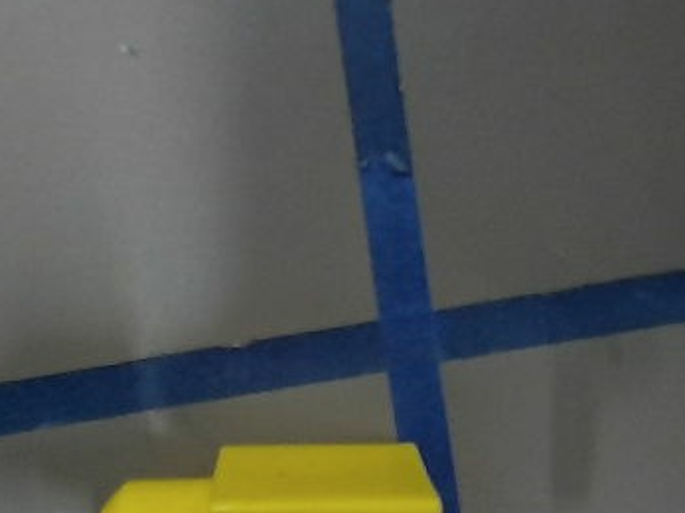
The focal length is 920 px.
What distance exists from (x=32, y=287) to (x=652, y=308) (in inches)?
4.65

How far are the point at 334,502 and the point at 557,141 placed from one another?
79mm

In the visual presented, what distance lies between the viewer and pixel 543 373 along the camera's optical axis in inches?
7.05

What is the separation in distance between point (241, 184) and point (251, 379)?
3.7cm

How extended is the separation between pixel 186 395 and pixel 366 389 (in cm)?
3.5

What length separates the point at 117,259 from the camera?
17.1cm

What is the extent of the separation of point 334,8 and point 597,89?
5.1cm

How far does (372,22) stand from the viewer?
171 mm

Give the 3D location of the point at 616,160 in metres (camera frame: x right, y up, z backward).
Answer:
(0.051, 0.018, -0.176)

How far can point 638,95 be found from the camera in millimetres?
176

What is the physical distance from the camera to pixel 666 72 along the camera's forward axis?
17.6cm

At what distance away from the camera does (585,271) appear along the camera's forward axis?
178 millimetres

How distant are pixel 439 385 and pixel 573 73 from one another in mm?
63

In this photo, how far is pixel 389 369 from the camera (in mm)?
177

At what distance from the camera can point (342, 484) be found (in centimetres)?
15.4

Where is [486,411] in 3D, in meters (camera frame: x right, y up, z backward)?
(0.028, -0.030, -0.179)

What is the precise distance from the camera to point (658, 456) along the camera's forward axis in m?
0.182

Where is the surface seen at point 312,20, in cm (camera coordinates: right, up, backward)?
(-0.6, 4.3, -17.0)
